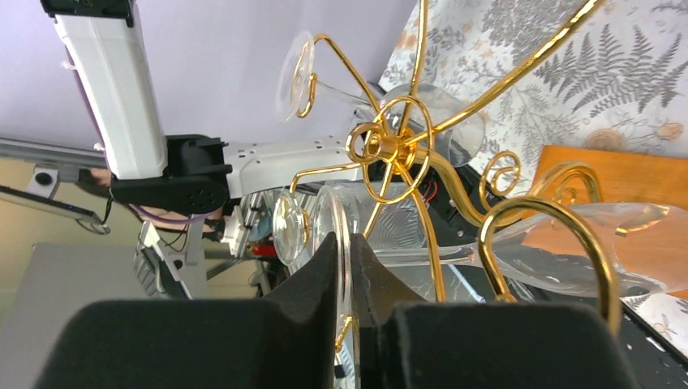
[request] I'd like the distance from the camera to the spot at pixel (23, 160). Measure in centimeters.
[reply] 62.8 centimeters or so.
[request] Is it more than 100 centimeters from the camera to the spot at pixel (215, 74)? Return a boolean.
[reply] false
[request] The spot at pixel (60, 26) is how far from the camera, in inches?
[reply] Around 10.8 inches.
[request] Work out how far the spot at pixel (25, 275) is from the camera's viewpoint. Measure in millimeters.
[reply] It's 2025 millimeters away.
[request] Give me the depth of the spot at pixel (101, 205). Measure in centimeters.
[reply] It's roughly 71.4 centimeters from the lens.
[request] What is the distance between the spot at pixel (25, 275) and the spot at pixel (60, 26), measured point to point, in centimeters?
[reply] That's roughly 247.7 centimeters.
